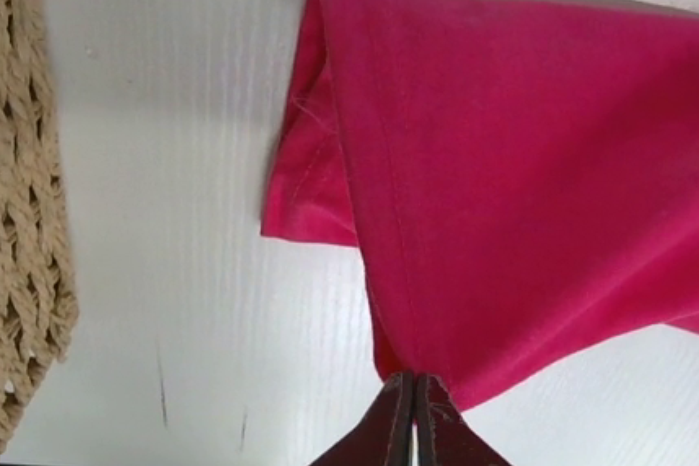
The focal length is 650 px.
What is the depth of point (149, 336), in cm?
30.2
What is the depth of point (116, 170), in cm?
24.4
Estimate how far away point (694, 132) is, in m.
0.23
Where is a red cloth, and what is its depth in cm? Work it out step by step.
Position in the image: (553, 180)
Edge pixels: (596, 341), (630, 14)
Size in pixels = sqrt((630 - 596)^2 + (341 - 14)^2) = 329 px
Real size: about 12.5 cm
Distance = focal length * real size / size in pixels = 650 * 12.5 / 329 = 24.7 cm
